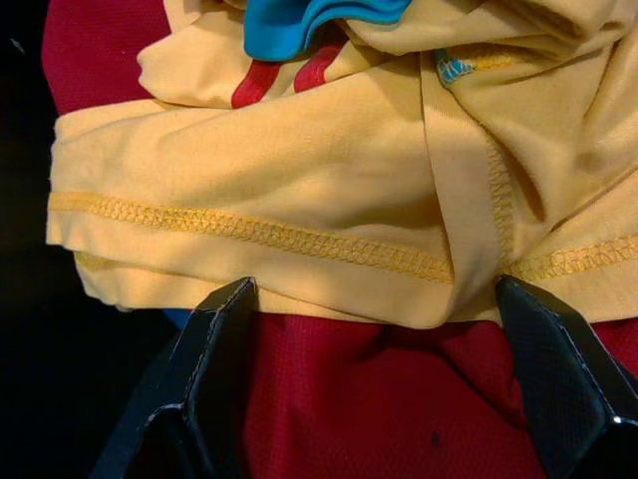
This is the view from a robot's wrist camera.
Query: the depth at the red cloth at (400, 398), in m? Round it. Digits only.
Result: 0.10
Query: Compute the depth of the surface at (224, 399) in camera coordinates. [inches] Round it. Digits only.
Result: 3
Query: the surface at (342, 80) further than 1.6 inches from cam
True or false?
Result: True
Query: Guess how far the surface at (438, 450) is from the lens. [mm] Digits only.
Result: 91
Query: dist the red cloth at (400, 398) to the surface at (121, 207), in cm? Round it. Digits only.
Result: 9
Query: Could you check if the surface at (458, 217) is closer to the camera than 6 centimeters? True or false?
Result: False
